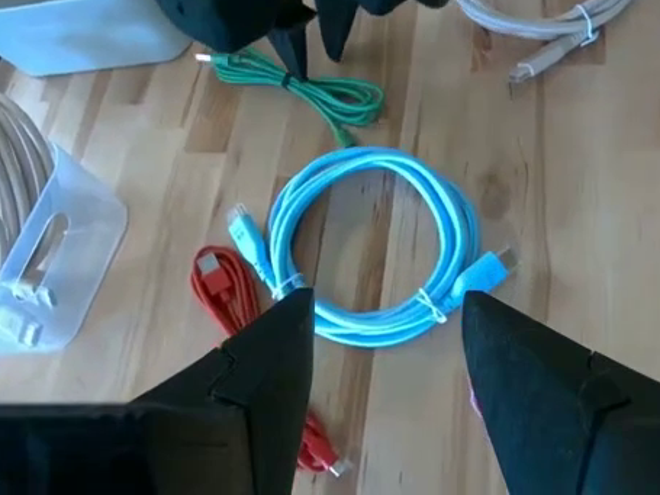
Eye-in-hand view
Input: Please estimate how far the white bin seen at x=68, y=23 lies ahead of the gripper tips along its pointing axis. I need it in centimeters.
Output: 30 cm
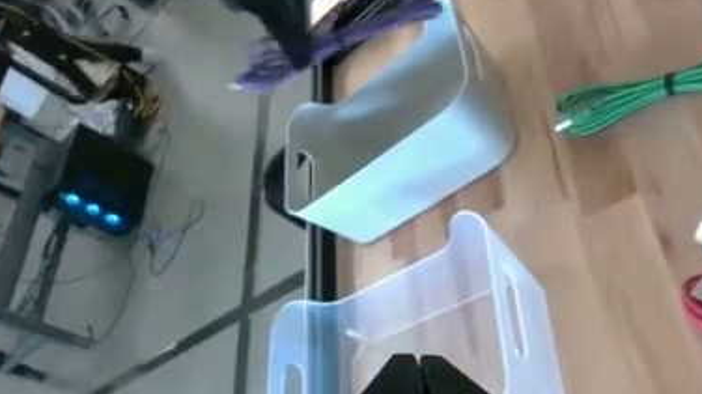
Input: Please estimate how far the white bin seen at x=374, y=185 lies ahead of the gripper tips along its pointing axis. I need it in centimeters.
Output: 39 cm
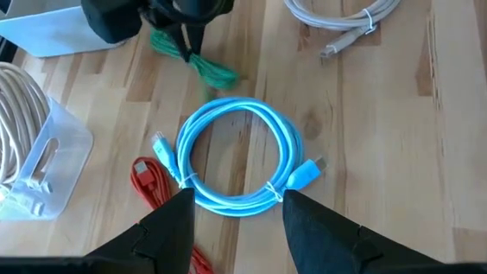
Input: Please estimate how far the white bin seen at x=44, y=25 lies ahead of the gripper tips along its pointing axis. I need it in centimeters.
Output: 30 cm
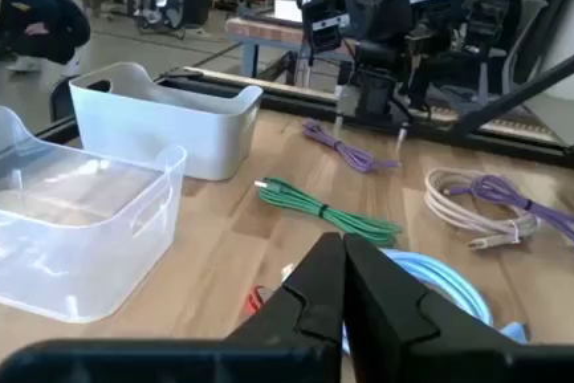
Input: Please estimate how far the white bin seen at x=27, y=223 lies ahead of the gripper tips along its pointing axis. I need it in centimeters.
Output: 12 cm
